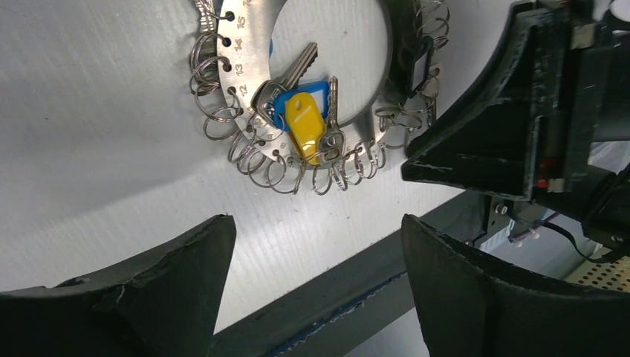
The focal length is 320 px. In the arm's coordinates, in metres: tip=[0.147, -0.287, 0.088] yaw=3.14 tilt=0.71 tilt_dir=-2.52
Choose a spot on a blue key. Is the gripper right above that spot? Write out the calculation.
Blue key: pixel (316, 88)
Where the gripper would land: (255, 170)
Error right in the image ≈ 0.038 m
Error up in the image ≈ 0.046 m
Image right, in the arm's axes = (cos(yaw), sin(yaw)) = (cos(3.14), sin(3.14)) = (-1.000, 0.002)
Image up, in the arm's axes = (-sin(yaw), cos(yaw)) = (-0.002, -1.000)
Move = error right · image right + error up · image up = 0.038 · (-1.000, 0.002) + 0.046 · (-0.002, -1.000) = (-0.038, -0.046) m
Goal = tip + move = (0.147, -0.287) + (-0.038, -0.046) = (0.109, -0.333) m
Length of the move = √((-0.038)² + (-0.046)²) = 0.060 m
Lined up (within 0.02 m)? 0.060 ≥ 0.02, so no
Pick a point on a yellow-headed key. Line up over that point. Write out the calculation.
Yellow-headed key: pixel (304, 120)
Where the gripper would land: (255, 170)
Error right in the image ≈ 0.026 m
Error up in the image ≈ 0.031 m
Image right, in the arm's axes = (cos(yaw), sin(yaw)) = (cos(3.14), sin(3.14)) = (-1.000, 0.002)
Image up, in the arm's axes = (-sin(yaw), cos(yaw)) = (-0.002, -1.000)
Move = error right · image right + error up · image up = 0.026 · (-1.000, 0.002) + 0.031 · (-0.002, -1.000) = (-0.026, -0.031) m
Goal = tip + move = (0.147, -0.287) + (-0.026, -0.031) = (0.121, -0.318) m
Length of the move = √((-0.026)² + (-0.031)²) = 0.040 m
Lined up before the move (within 0.02 m)? 0.040 ≥ 0.02, so no
